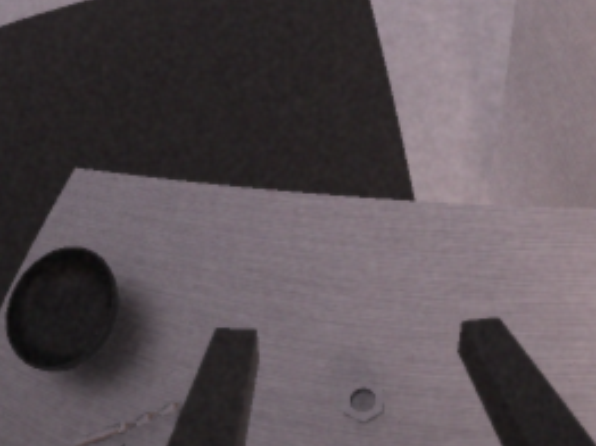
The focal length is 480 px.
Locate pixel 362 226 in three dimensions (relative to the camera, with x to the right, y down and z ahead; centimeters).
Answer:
(5.2, 0.3, 38.6)

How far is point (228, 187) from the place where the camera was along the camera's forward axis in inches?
17.06

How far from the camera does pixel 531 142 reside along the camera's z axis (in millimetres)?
825

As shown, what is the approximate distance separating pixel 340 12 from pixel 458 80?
1057 mm

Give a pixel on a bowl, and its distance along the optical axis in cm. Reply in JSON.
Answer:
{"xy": [62, 310], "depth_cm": 38.7}

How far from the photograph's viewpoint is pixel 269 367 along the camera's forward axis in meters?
0.338

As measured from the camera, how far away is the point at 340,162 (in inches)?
16.74

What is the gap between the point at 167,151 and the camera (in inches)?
18.68

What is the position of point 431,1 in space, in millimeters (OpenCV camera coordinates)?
(541, -880, 1741)

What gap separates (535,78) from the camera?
2.415 ft

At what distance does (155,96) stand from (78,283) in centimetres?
24.1

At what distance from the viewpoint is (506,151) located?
3.276ft

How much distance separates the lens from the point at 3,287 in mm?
416

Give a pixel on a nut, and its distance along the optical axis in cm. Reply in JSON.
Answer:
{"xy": [358, 390], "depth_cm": 30.7}
